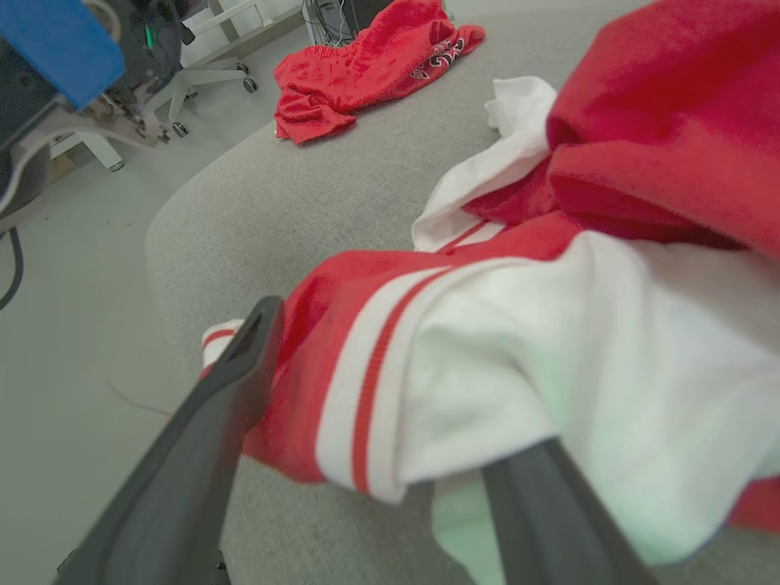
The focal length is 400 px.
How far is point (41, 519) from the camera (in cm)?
103.6
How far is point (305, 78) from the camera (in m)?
0.36
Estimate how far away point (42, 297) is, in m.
1.61
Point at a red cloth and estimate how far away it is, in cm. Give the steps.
Location: (332, 80)
Edges: (275, 114), (452, 23)
Apparent span = sqrt((452 - 275)**2 + (114 - 23)**2) = 199 px
Physical span ~ 17.8 cm
Depth = focal length * physical span / apparent span = 400 * 17.8 / 199 = 35.8 cm
